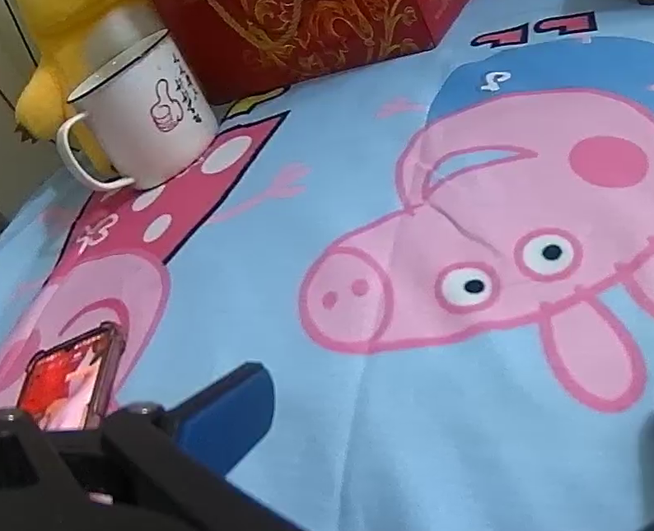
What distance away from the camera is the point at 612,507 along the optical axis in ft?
0.406

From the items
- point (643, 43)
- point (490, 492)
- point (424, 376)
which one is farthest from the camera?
point (643, 43)

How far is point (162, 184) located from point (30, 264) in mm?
137

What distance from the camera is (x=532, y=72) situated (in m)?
0.274

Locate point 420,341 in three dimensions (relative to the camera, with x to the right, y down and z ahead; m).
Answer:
(0.029, 0.024, 0.191)

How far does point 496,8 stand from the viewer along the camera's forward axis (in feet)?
1.174

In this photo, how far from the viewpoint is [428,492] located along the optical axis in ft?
0.503

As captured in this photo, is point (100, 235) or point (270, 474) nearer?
point (270, 474)

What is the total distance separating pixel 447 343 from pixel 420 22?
9.30 inches

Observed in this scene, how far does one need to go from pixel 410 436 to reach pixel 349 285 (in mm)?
74

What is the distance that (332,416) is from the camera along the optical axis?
188mm

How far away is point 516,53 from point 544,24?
36 millimetres

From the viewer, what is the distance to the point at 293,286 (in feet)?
0.803

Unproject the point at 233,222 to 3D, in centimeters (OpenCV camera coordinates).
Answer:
(-4.8, -2.1, 30.8)

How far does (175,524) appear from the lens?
2.70 inches

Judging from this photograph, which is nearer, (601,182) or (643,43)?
(601,182)

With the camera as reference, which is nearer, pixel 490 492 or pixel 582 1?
pixel 490 492

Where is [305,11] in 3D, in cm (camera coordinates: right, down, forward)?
(-1.9, -16.3, 37.6)

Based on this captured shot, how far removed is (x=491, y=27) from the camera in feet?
1.107

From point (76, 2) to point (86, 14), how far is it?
1.3cm

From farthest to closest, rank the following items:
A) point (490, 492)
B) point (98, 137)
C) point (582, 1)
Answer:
point (98, 137)
point (582, 1)
point (490, 492)

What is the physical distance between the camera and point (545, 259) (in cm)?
18.7

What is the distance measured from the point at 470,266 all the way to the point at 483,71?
0.143m
